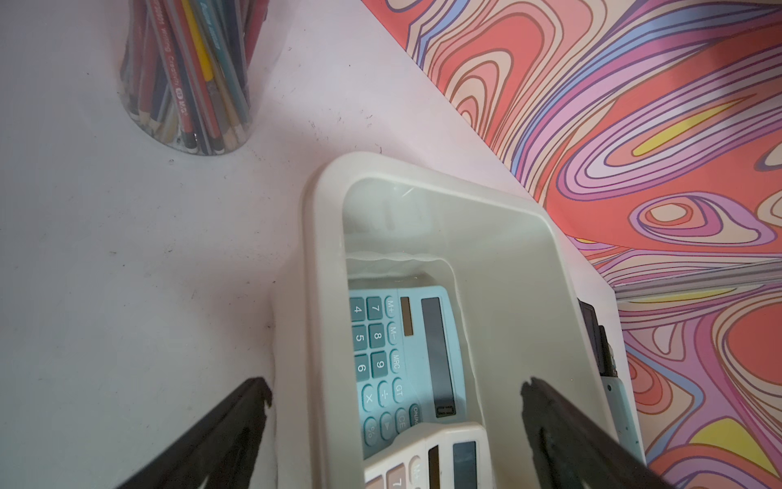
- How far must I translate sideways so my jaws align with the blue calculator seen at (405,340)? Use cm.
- Right: 1.1 cm.
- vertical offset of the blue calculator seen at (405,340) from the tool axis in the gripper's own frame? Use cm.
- Down: 8.4 cm.
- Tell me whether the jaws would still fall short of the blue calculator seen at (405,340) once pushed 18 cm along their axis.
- Nope.
